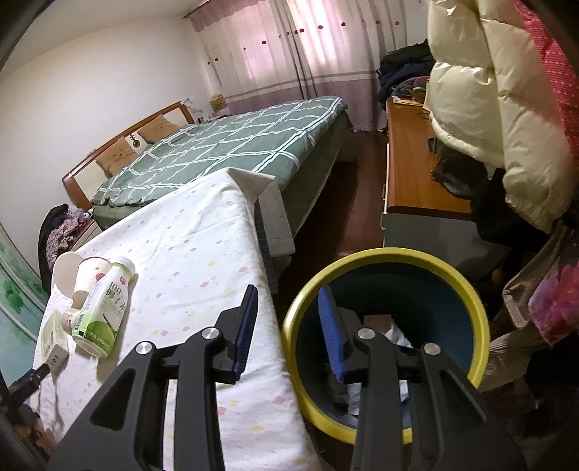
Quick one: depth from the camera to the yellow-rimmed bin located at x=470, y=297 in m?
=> 0.182 m
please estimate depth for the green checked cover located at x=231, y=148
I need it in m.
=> 1.213 m
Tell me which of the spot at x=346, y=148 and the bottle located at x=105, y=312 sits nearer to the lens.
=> the bottle located at x=105, y=312
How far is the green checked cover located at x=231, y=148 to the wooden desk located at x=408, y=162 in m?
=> 0.969 m
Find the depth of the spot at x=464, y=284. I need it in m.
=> 0.195 m
